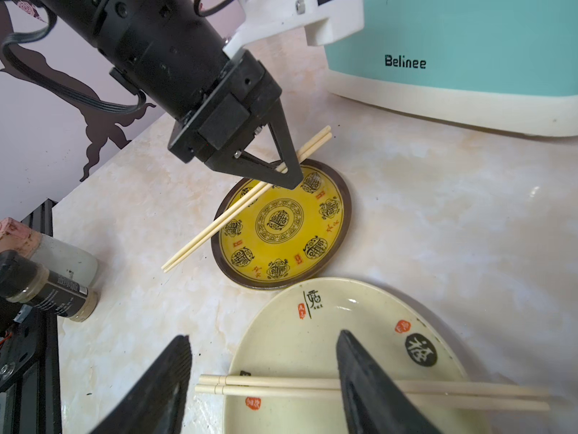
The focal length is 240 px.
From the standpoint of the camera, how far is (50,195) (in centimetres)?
51.6

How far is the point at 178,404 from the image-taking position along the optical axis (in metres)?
0.082

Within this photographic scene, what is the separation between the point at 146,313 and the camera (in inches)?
9.98

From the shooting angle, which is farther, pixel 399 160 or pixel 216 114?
pixel 399 160

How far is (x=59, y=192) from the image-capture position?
52.6 cm

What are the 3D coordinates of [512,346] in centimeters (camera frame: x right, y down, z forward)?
(13.2, 7.2, 16.4)

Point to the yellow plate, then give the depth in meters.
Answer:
(302,237), 0.243 meters

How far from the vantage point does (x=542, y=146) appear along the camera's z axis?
0.228 m

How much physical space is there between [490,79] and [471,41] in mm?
33

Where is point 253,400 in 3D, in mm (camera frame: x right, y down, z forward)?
(-26, 122, 176)

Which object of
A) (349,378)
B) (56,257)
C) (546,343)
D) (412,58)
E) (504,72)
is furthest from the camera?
(56,257)

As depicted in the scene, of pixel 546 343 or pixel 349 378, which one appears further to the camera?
pixel 546 343

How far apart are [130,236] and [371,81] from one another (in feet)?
1.239

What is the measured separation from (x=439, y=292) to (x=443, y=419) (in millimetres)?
72

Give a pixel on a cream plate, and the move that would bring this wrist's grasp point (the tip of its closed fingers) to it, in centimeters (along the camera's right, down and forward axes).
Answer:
(356, 312), offset (5.9, 1.8, 9.4)

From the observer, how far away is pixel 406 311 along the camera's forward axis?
0.567ft

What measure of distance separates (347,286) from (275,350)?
0.073 meters

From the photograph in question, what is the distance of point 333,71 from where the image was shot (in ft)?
1.096

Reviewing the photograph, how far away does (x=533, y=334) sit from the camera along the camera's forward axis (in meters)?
0.165
